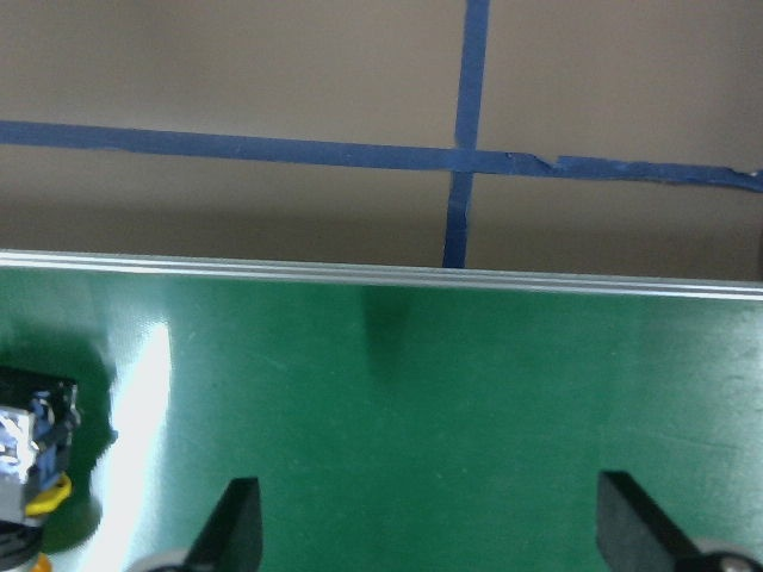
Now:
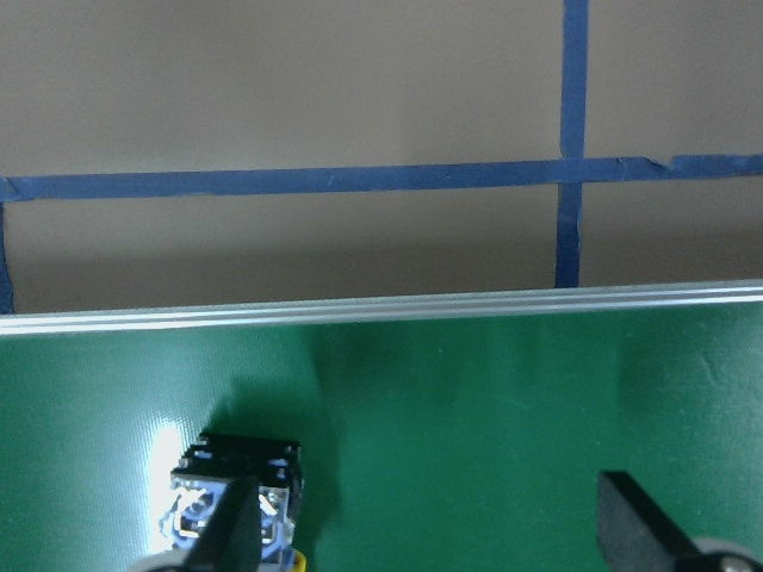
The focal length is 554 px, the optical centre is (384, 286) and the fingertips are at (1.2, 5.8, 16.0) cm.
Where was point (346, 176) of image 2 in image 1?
[253, 146]
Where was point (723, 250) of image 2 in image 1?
[600, 248]
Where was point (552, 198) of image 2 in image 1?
[444, 184]
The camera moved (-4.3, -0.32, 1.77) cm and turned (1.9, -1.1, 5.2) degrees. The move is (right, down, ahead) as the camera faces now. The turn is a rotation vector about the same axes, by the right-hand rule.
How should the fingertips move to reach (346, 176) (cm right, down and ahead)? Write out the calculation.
In image 1: (253, 146)
Lens distortion: small
With the camera's turn undone = (253, 146) rotated by (-1.9, 1.1, -5.2) degrees = (254, 178)
Parallax in x = 254 − 346 = -92 px
Pixels from centre = 254 − 384 = -130 px
Depth = (focal length × move right − pixels from centre × move ahead) / parallax = (554 × (-4.3) − (-130) × 1.77) / (-92) = (-2382.2 − (-230.1)) / (-92) = -2152.1 / (-92) = 23.4 cm
Right of the camera = (x − centre x) × depth / focal length = (346 − 384) × 23.4 / 554 = -1.6 cm
Down from the camera = (y − centre y) × depth / focal length = (176 − 286) × 23.4 / 554 = -4.6 cm
Offset = (right, down, depth) − fingertips = (-1.6, -4.6, 23.4) − (1.2, 5.8, 16.0) = (-2.8, -10.4, 7.4) cm
If I closed now, would that point be between the fingertips? no
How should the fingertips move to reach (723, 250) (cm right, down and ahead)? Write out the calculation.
In image 1: (600, 248)
Lens distortion: small
With the camera's turn undone = (600, 248) rotated by (-1.9, 1.1, -5.2) degrees = (608, 246)
Parallax in x = 608 − 723 = -115 px
Pixels from centre = 608 − 384 = 224 px
Depth = (focal length × move right − pixels from centre × move ahead) / parallax = (554 × (-4.3) − 224 × 1.77) / (-115) = (-2382.2 − 396.48) / (-115) = -2778.68 / (-115) = 24.2 cm
Right of the camera = (x − centre x) × depth / focal length = (723 − 384) × 24.2 / 554 = 14.8 cm
Down from the camera = (y − centre y) × depth / focal length = (250 − 286) × 24.2 / 554 = -1.6 cm
Offset = (right, down, depth) − fingertips = (14.8, -1.6, 24.2) − (1.2, 5.8, 16.0) = (13.6, -7.4, 8.2) cm
If I closed now, would that point be between the fingertips? no
